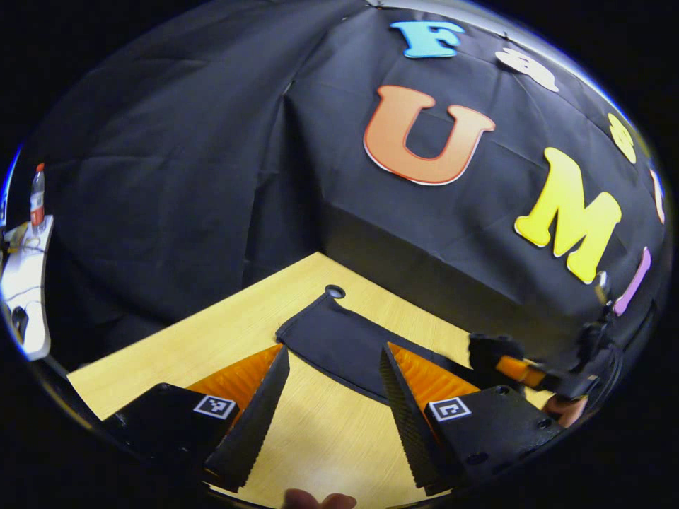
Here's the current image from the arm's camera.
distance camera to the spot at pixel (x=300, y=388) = 27.7cm.
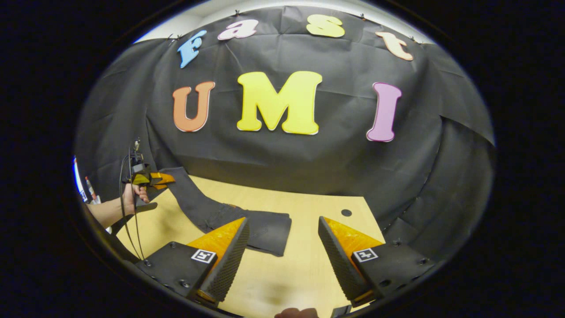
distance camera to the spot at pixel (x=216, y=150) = 69.9cm.
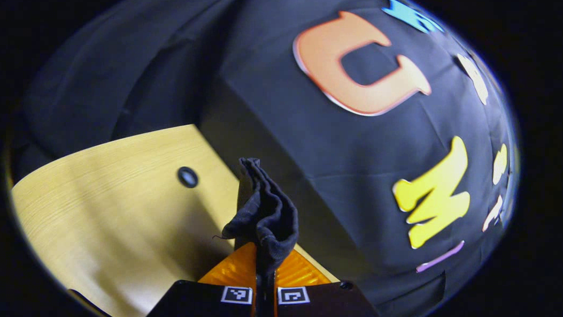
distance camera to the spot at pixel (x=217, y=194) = 37.3cm.
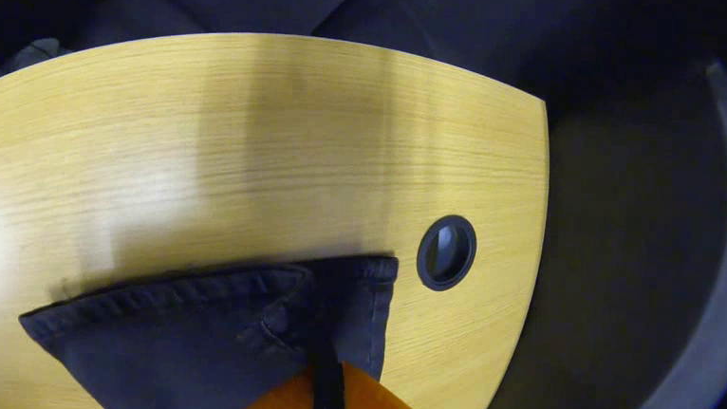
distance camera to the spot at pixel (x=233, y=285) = 11.8cm.
